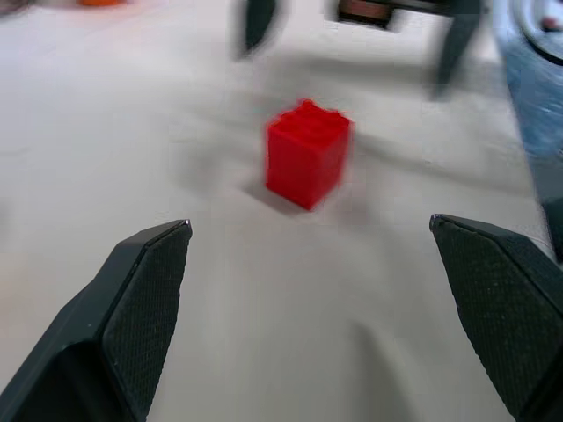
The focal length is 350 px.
Teleop here, how wide is the red cube so I can set the jaws? Approximately 1.7 inches
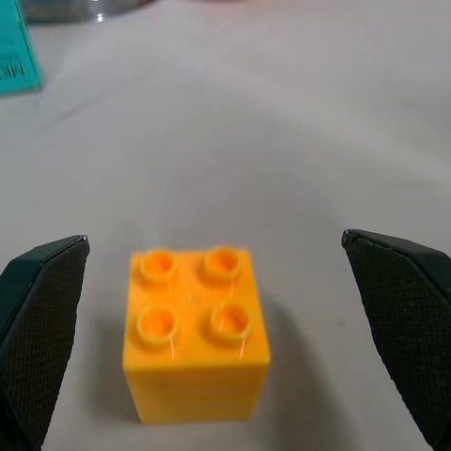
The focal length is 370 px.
Teleop here, how wide is the small yellow studded plastic cube so I can set the jaws? Approximately 1.3 inches
